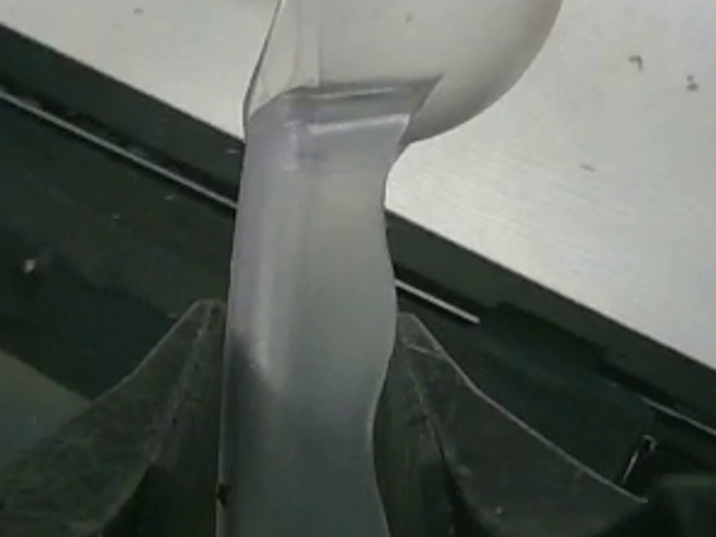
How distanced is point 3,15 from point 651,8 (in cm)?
33.5

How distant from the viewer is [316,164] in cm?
13.0

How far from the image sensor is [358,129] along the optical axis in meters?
0.130

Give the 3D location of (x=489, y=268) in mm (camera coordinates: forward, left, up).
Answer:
(445, -60, 1)

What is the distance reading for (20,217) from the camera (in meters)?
0.522

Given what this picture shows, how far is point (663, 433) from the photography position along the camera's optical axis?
0.433 meters

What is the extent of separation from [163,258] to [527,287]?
0.617 feet

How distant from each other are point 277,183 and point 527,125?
0.310 metres

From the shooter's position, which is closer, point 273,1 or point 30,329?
point 273,1

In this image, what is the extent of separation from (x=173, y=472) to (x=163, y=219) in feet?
1.382

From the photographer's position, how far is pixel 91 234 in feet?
1.669

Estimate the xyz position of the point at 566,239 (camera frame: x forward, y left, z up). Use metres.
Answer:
(0.427, -0.092, 0.013)

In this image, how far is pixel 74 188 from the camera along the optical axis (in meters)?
0.508

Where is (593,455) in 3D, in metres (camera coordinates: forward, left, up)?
(0.442, -0.106, -0.084)

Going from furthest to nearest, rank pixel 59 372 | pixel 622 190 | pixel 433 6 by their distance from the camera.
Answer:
pixel 59 372 → pixel 622 190 → pixel 433 6

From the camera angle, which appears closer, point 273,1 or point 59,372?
point 273,1

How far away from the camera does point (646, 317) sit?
0.422 meters

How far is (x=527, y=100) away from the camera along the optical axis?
42.2 cm

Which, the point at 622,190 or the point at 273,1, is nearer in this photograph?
the point at 622,190

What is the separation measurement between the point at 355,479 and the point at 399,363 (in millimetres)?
21

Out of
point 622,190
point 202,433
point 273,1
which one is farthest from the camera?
point 273,1

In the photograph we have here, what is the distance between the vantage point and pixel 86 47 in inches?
19.32

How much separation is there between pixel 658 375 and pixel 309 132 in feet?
1.103
